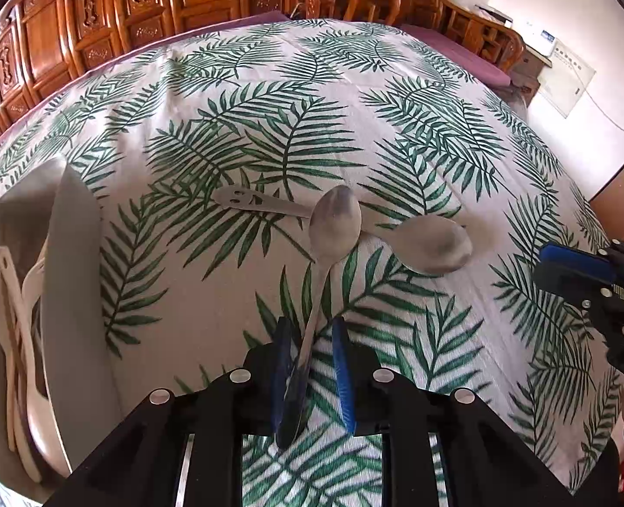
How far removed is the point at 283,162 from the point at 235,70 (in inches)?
7.16

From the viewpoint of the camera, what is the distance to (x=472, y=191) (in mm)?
187

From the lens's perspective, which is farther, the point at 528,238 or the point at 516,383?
the point at 528,238

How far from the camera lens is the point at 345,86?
0.798 feet

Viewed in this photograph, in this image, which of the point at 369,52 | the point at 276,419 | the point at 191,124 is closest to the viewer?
the point at 276,419

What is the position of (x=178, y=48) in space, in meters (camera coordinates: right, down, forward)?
(-0.218, -0.338, 0.300)

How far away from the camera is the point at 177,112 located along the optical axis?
8.12 inches

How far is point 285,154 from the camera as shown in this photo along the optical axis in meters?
0.185

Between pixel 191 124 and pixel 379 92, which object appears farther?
pixel 379 92

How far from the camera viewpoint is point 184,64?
0.873 feet

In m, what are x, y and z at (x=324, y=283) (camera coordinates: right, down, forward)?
(0.006, 0.016, 0.142)

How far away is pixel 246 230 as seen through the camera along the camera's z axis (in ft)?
0.503

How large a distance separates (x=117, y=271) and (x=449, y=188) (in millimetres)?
241

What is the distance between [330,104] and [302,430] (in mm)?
252

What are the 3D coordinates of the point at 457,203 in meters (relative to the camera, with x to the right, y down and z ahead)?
(0.110, -0.039, 0.179)

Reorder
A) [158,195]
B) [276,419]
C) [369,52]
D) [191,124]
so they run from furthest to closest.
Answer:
1. [369,52]
2. [191,124]
3. [158,195]
4. [276,419]

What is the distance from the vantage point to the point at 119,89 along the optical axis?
242 mm

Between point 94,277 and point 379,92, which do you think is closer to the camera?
point 94,277

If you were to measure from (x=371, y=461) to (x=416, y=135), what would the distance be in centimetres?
24.8

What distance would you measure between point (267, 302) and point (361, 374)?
2.73 inches

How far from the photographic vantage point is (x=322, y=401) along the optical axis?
0.373 feet

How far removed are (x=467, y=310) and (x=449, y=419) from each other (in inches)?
3.89

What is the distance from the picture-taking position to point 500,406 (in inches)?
4.42
